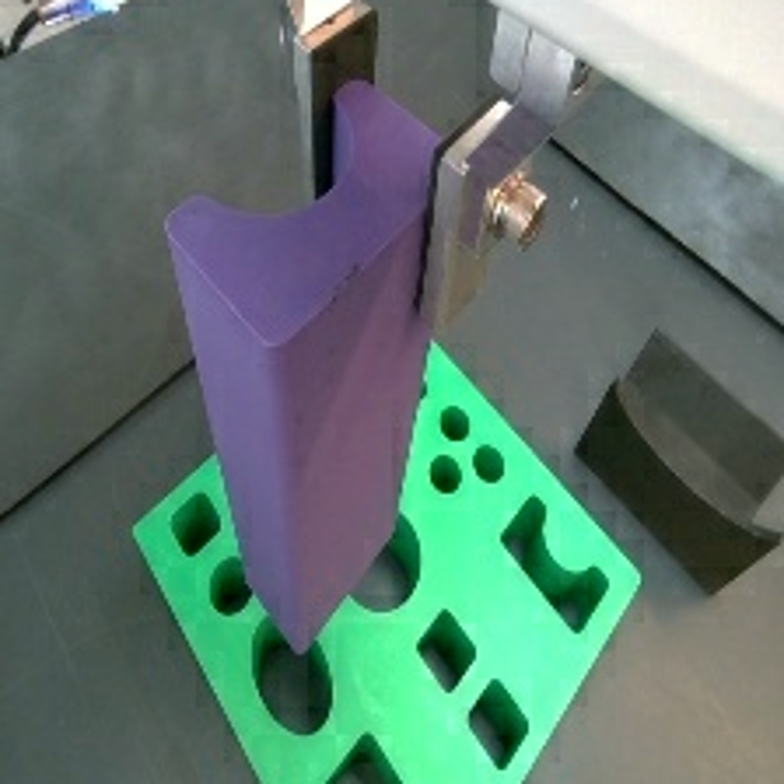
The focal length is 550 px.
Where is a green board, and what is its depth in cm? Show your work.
Position in the image: (502, 596)
Edge pixels: (219, 695), (582, 513)
Span in pixels = √((582 − 219)² + (695 − 513)²) = 406 px
True span ≈ 24.0 cm
Depth = focal length × true span / span in pixels = 550 × 24.0 / 406 = 32.5 cm
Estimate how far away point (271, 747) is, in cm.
29.0
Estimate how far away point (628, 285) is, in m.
0.526
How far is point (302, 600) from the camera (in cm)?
20.4
